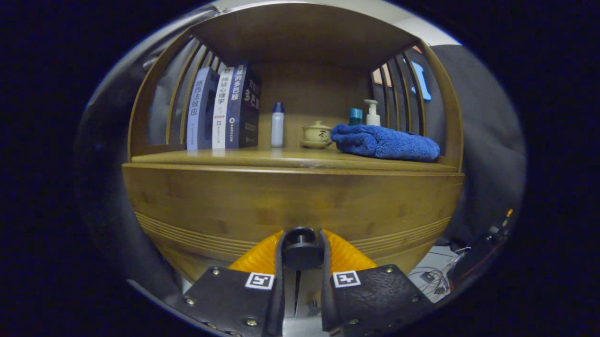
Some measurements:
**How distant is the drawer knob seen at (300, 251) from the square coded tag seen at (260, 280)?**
5.4 cm

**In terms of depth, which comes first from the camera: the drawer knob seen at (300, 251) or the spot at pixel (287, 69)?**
the drawer knob seen at (300, 251)

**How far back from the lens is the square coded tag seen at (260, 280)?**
5.8 cm

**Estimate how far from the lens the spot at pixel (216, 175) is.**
12.8 cm

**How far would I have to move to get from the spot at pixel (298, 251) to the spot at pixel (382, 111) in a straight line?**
51.7 cm

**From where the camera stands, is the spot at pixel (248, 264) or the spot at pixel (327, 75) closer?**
the spot at pixel (248, 264)

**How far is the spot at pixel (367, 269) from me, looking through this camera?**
6.4 cm

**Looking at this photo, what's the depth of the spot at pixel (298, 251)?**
10.6 cm

